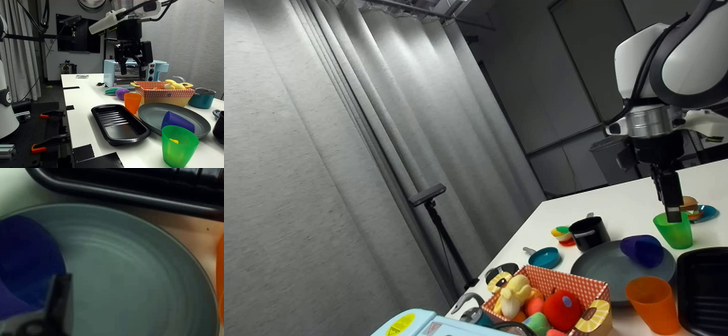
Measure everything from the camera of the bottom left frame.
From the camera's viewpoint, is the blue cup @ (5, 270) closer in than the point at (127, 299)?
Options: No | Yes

Yes

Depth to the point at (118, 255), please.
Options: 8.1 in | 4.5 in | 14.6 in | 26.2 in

14.6 in

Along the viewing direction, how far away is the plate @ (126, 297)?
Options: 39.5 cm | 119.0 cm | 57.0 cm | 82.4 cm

39.5 cm

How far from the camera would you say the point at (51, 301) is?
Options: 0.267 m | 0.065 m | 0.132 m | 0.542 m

0.132 m

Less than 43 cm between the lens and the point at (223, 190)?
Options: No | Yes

Yes

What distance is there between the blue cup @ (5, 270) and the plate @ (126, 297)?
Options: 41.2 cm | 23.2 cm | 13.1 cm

13.1 cm

